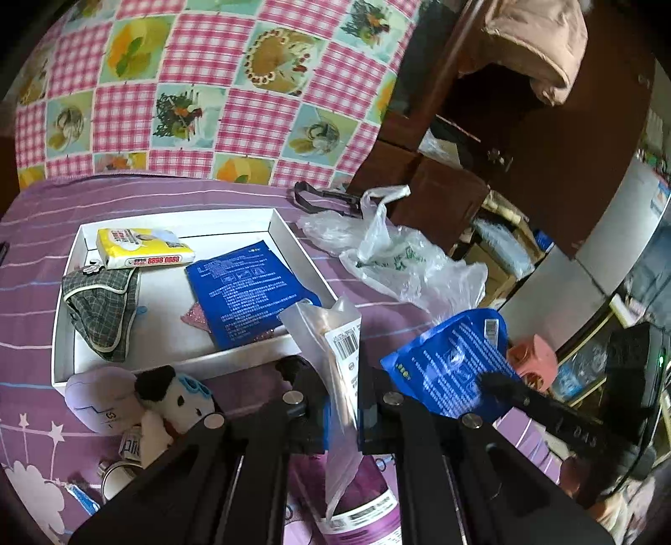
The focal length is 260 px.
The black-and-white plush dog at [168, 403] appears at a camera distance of 11.5 cm.
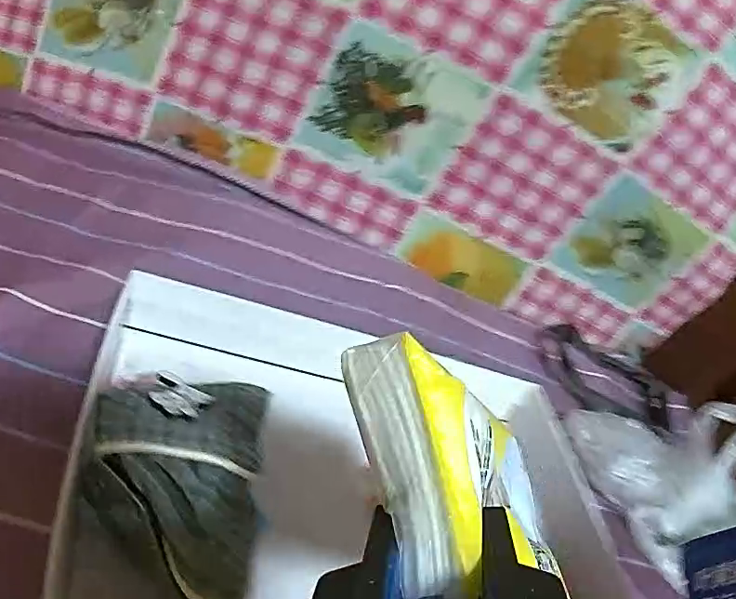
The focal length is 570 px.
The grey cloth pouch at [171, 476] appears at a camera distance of 18.6 cm.
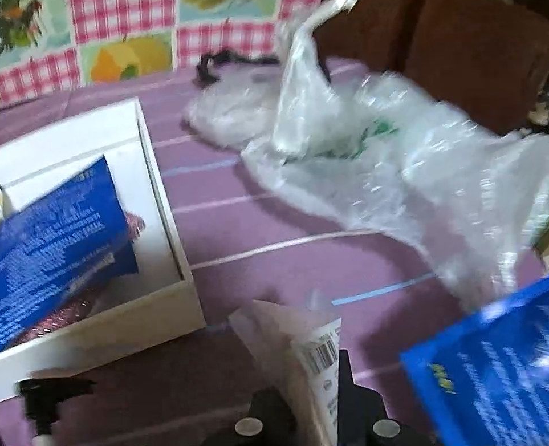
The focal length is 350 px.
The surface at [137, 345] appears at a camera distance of 14.7 cm.
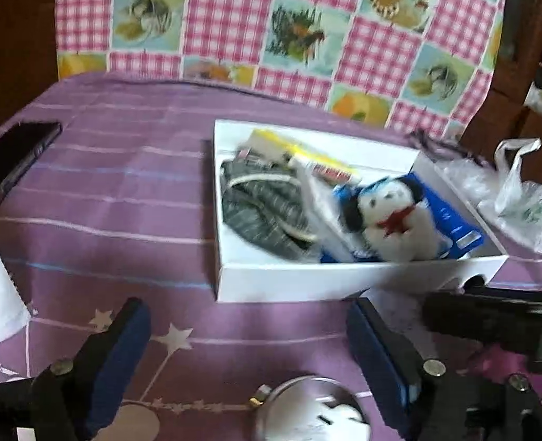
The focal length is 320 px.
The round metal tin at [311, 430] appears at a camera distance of 13.4 cm.
